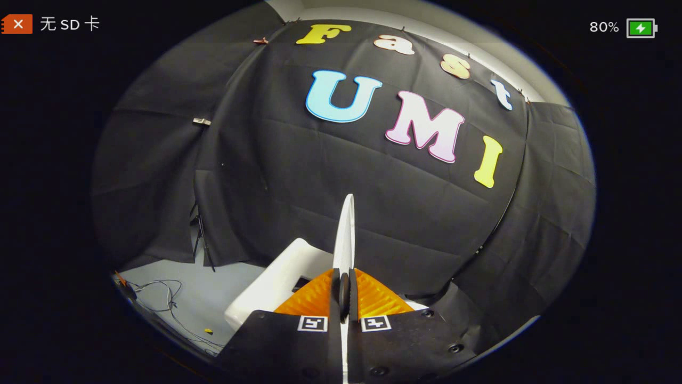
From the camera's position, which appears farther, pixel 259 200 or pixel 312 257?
pixel 259 200

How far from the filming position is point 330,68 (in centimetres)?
61.8

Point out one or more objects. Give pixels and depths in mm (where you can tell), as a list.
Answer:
- thin dark stand [201,234]: 804 mm
- white toilet lid [345,234]
- black cloth wall [373,176]: 729 mm

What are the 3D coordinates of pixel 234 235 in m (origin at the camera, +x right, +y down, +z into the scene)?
(-0.669, 0.251, 0.882)

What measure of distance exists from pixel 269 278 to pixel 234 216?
0.697m

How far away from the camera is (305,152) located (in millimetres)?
710

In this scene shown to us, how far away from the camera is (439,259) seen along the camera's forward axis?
0.827m

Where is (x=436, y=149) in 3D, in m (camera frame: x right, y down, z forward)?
(0.414, -0.262, 0.690)

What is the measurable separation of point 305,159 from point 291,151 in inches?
2.92

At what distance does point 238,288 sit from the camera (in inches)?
32.29

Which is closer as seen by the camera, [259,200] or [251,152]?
[251,152]

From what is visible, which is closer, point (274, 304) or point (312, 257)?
point (274, 304)

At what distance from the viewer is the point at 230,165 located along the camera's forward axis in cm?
72.8

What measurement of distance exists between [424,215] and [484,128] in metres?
0.656

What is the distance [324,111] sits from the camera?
669 millimetres

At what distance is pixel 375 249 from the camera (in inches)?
31.98

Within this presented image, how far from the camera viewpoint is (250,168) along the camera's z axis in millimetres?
734

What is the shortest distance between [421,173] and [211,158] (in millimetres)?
1034
